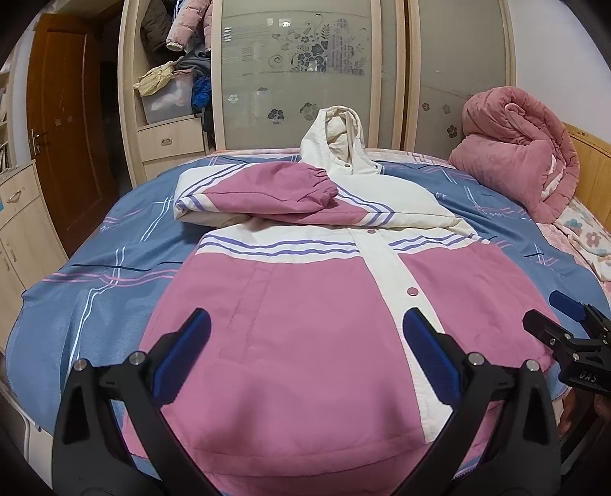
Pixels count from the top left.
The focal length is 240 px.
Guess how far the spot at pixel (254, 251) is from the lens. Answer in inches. 13.4 inches
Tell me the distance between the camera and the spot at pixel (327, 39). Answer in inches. 31.7 inches
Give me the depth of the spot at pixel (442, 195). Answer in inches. 23.0 inches
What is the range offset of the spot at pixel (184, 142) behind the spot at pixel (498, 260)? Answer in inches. 30.6 inches
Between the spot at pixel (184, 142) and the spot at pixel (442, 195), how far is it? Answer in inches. 48.5 inches
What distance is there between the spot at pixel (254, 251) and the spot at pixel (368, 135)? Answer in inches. 40.3 inches
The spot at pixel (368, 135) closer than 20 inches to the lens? no
